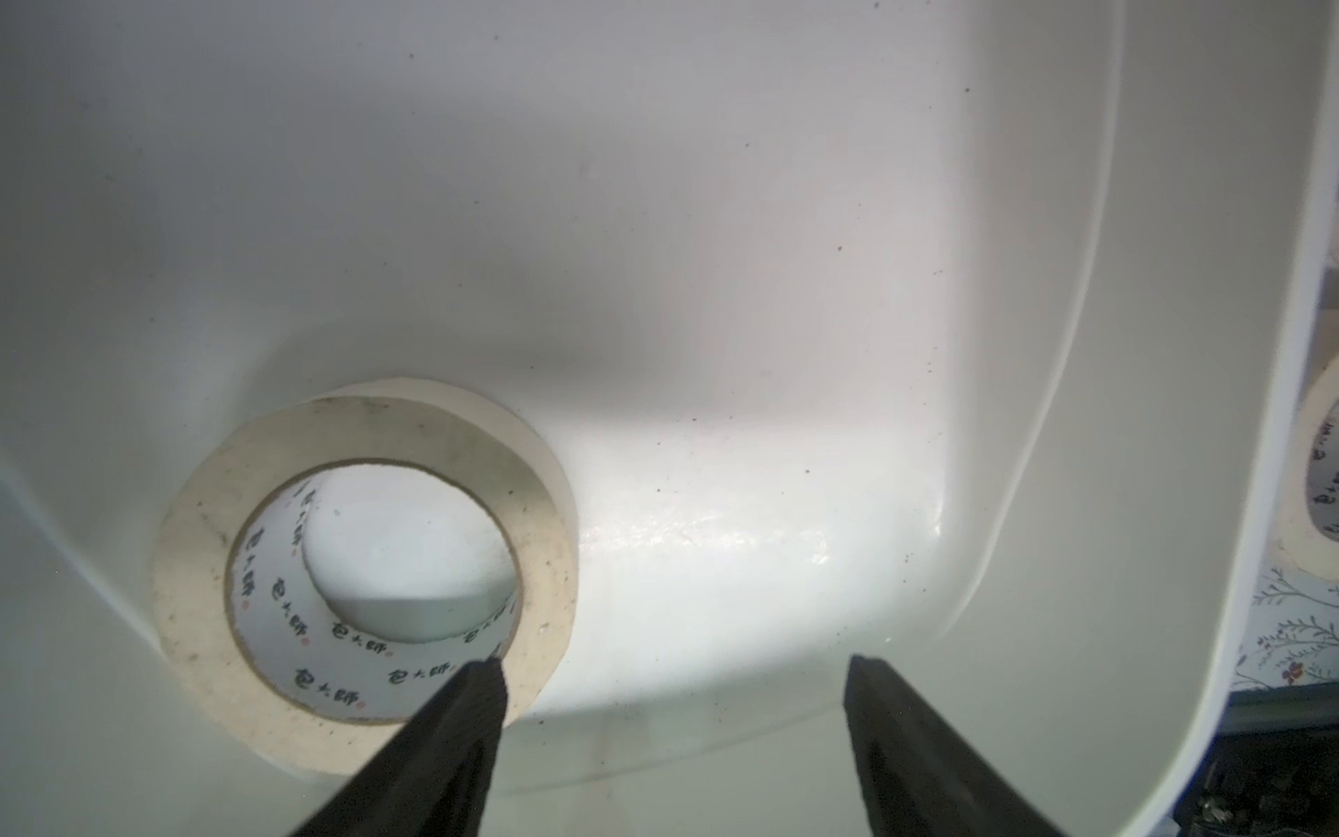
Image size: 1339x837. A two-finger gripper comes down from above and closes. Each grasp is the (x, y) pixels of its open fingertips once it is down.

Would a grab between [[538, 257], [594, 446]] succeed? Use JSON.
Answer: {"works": false, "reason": "misses"}

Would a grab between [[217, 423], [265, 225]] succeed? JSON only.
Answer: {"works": false, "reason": "finger_hits_object"}

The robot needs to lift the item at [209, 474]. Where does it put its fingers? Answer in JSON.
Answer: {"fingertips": [[232, 416], [348, 504]]}

